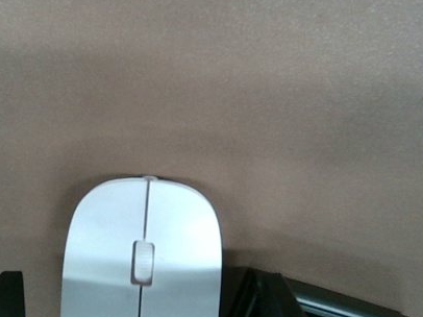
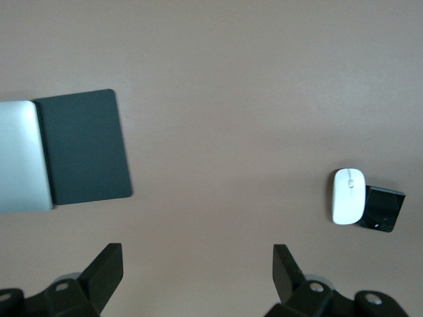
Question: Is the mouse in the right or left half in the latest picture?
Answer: Right

